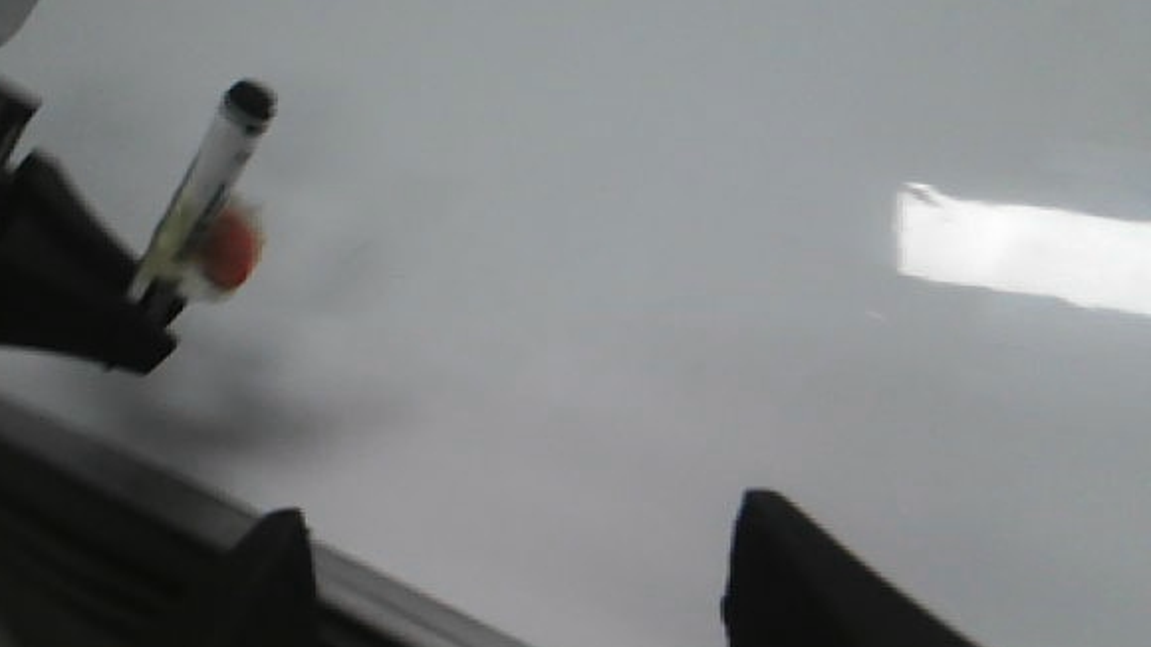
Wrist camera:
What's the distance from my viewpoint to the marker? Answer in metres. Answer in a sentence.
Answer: The estimated depth of the marker from the camera is 0.311m.
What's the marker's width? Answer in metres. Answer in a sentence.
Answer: The marker is roughly 0.015m across.
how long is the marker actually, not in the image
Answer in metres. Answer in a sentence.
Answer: At full length, the marker measures close to 0.082m.
